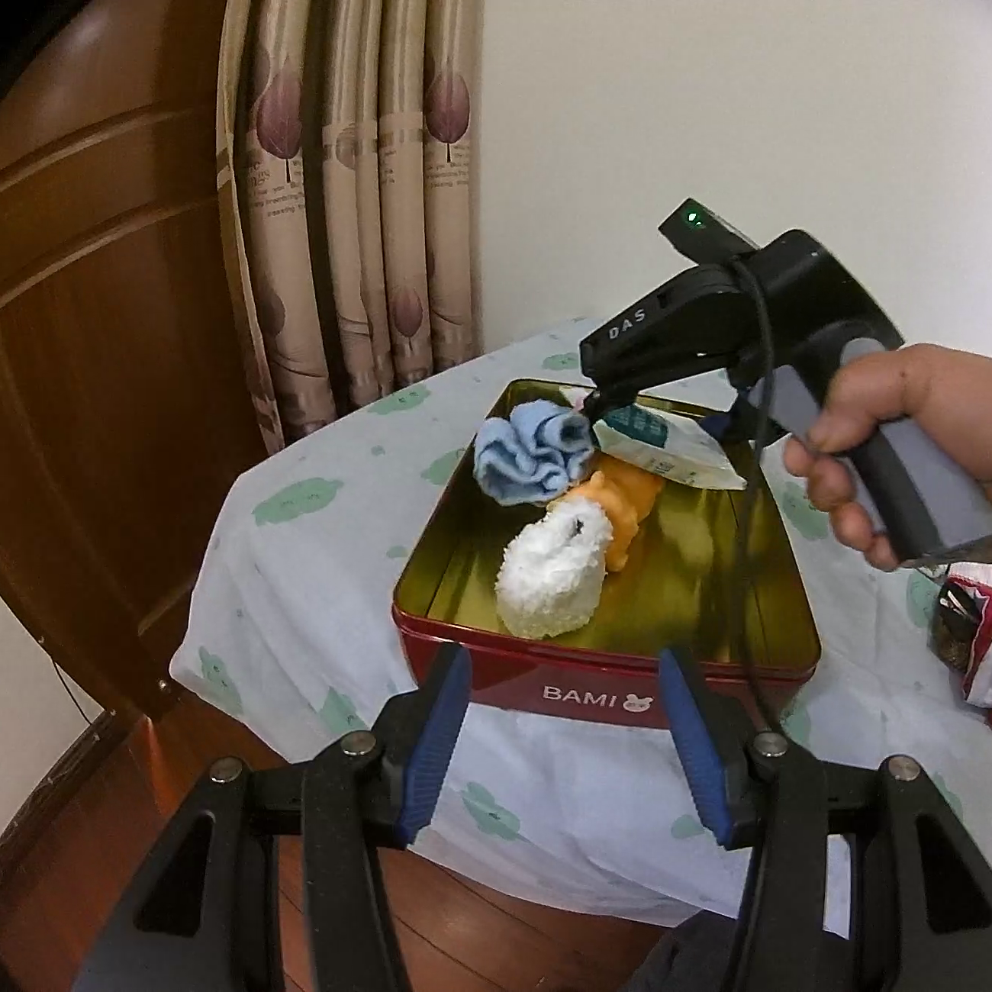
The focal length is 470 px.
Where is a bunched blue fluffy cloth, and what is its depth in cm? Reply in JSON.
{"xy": [526, 465], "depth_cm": 24.4}
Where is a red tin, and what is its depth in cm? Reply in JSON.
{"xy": [602, 687], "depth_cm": 17.6}
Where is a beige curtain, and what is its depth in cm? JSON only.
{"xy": [359, 191], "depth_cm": 50.8}
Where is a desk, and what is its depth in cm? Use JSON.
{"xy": [281, 579], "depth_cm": 25.0}
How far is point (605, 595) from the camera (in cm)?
25.6
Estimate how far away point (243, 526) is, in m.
0.274
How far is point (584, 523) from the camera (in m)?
0.214
